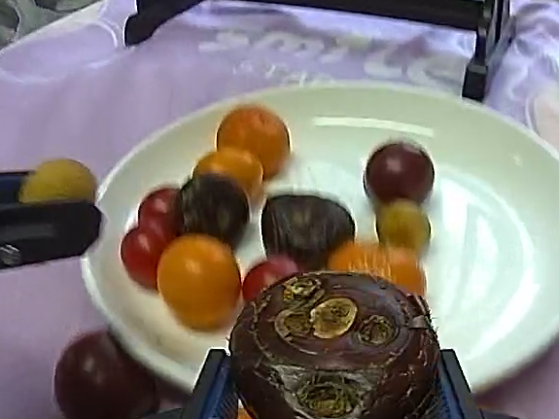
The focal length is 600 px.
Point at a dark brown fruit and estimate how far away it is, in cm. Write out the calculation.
Location: (332, 353)
Edges: (231, 366), (436, 366)
Size in the image = 436 - 231 = 205 px
Real size ~ 3.9 cm
Depth = focal length * real size / size in the image = 600 * 3.9 / 205 = 11.4 cm
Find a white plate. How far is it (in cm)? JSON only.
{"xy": [511, 257], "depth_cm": 29.2}
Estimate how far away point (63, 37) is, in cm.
54.9
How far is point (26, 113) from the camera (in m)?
0.433
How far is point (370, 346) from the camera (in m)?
0.109
